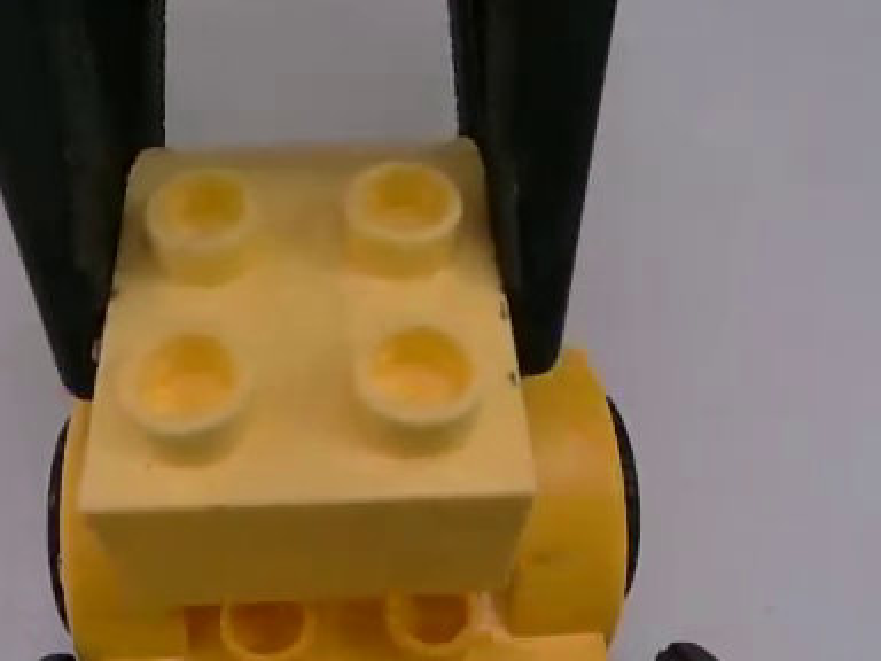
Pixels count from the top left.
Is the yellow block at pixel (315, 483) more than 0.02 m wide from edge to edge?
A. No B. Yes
B
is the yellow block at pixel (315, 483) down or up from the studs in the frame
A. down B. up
B
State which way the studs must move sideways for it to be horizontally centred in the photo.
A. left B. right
B
